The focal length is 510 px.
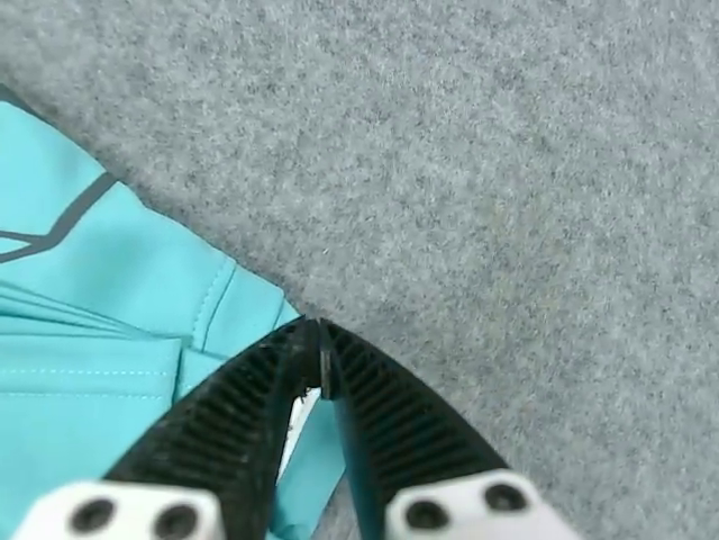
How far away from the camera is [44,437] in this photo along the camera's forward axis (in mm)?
143

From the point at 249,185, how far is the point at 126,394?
3.11 inches

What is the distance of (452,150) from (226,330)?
0.116 metres

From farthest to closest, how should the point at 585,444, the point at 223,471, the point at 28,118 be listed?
the point at 585,444 > the point at 28,118 > the point at 223,471

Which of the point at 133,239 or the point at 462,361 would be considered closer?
the point at 133,239

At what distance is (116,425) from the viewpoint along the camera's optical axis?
0.484ft

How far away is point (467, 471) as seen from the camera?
84 mm

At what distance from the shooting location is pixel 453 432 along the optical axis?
9.4cm

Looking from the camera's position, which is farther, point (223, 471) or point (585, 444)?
point (585, 444)

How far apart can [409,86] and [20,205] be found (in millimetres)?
141

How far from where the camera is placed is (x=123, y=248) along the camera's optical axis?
0.490 ft

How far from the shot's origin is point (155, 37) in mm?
173

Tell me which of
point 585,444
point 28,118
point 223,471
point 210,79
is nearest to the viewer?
point 223,471

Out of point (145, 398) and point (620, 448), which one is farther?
point (620, 448)

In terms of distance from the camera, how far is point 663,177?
9.65 inches

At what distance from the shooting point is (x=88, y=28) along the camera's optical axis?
0.167 metres

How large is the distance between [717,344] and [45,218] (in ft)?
0.961

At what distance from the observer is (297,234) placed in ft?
0.611

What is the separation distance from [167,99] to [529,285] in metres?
0.159

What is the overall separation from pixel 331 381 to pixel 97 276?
0.258 feet

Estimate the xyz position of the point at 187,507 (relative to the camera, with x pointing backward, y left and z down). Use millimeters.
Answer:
(-74, 24, 35)

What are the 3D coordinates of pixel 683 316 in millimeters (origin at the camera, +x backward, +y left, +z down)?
(-246, -159, 25)

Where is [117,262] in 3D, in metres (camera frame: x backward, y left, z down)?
(-0.149, 0.069, 0.000)
